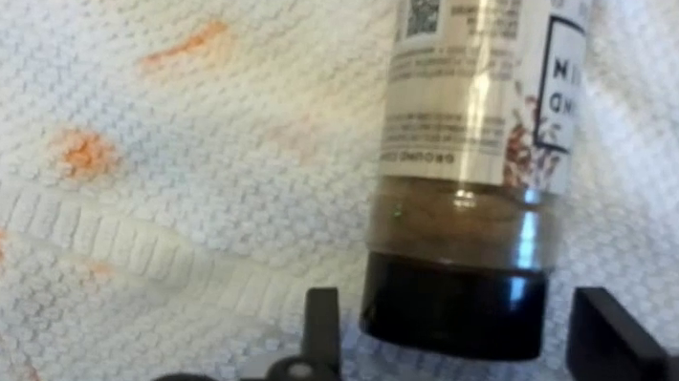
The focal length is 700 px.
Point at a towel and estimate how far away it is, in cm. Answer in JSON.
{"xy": [251, 124], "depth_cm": 19.0}
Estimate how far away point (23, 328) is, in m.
0.195
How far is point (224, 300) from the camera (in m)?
0.193
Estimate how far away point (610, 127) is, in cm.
18.8
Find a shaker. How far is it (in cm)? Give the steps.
Position in the image: (478, 88)
Edges: (384, 110), (576, 134)
Size in pixels = sqrt((576 - 384)^2 + (134 - 110)^2) = 193 px
True size: about 4.5 cm
Depth = focal length * true size / size in pixels = 700 * 4.5 / 193 = 16.3 cm
